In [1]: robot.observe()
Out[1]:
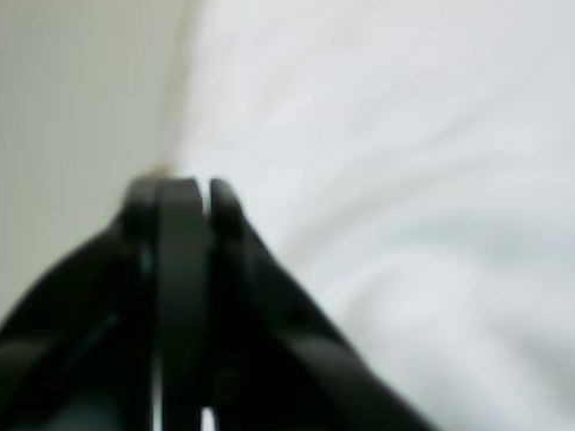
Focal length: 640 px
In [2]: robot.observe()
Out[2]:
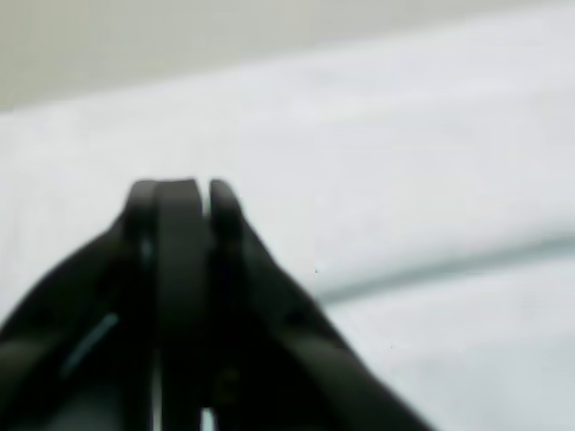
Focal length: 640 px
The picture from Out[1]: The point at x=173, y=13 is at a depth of 10.0 inches.
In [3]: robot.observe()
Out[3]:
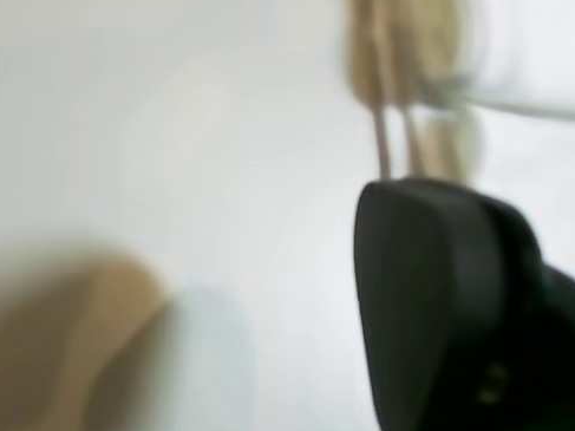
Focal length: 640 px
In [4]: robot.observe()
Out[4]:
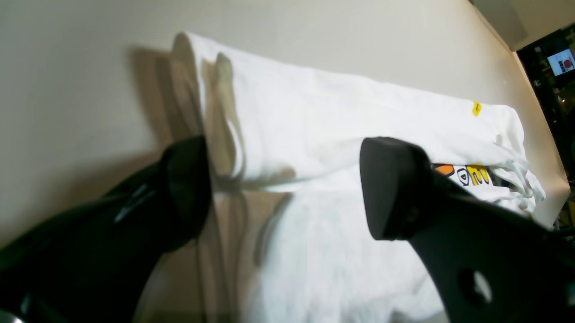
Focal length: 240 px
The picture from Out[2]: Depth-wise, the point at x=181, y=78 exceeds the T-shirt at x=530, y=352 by 1.5 inches.
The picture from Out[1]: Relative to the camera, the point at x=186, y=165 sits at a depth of 8.2 inches.
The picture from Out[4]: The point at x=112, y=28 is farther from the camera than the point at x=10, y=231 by 1.3 inches.
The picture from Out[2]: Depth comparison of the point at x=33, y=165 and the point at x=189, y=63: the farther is the point at x=189, y=63.
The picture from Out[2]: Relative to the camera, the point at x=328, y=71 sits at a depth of 7.9 inches.
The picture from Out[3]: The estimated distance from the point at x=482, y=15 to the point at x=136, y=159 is 4.4 inches.
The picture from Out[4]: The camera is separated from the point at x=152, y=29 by 5.2 inches.
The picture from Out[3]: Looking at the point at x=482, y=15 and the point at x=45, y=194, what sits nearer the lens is the point at x=45, y=194.
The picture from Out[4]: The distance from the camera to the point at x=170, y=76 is 5.2 inches.
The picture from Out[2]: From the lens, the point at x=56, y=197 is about 6.4 inches away.
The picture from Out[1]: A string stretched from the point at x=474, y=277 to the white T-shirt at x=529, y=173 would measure 1.6 inches.
